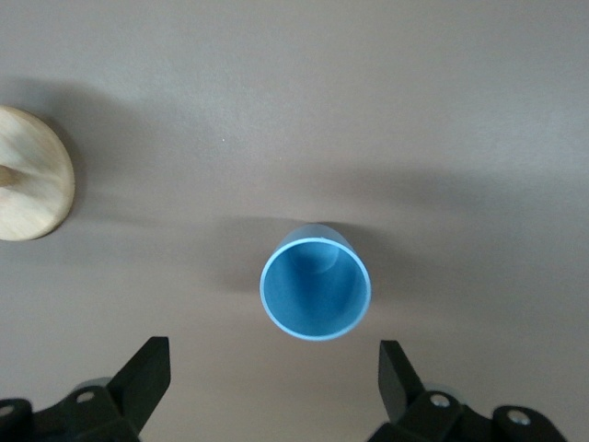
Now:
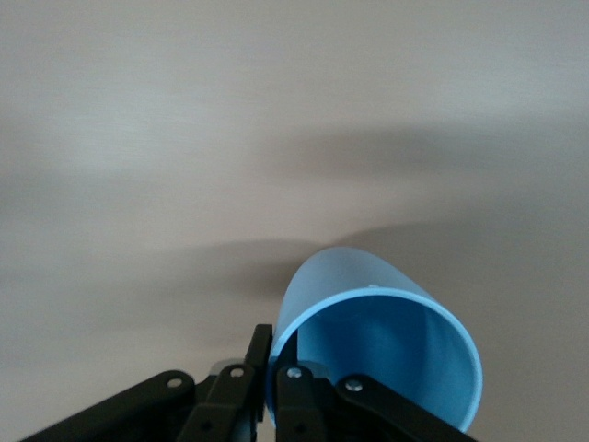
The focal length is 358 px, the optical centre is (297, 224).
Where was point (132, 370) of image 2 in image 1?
[245, 312]
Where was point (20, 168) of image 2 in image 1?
[209, 154]
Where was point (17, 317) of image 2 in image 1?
[176, 257]
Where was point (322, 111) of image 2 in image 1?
[424, 154]
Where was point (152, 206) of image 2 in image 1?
[292, 197]
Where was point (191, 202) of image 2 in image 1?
[320, 199]
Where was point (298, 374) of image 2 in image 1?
on the gripper
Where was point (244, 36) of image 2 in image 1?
[383, 95]
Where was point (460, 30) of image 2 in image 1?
[529, 116]
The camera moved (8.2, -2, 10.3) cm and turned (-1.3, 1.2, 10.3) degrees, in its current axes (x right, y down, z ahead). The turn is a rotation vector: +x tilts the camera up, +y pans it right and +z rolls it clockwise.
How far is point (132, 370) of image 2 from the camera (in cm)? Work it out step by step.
Match in image 1: (245, 312)
Lens distortion: small
Without the rotation = (245, 312) rotated by (1.3, -1.2, -10.3) degrees = (253, 312)
Shift in x = 253 - 132 = 121 px
Pixels from centre = 253 - 297 = -44 px
Depth = (focal length * move right - pixels from centre * move ahead) / shift = (358 * 8.2 - (-44) * 10.3) / 121 = (2935.6 - (-453.2)) / 121 = 3388.8 / 121 = 28.0 cm
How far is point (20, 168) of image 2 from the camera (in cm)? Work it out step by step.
Match in image 1: (209, 154)
Lens distortion: small
Without the rotation = (209, 154) rotated by (1.3, -1.2, -10.3) degrees = (189, 163)
Shift in x = 189 - 20 = 169 px
Pixels from centre = 189 - 297 = -108 px
Depth = (focal length * move right - pixels from centre * move ahead) / shift = (358 * 8.2 - (-108) * 10.3) / 169 = (2935.6 - (-1112.4)) / 169 = 4048 / 169 = 24.0 cm
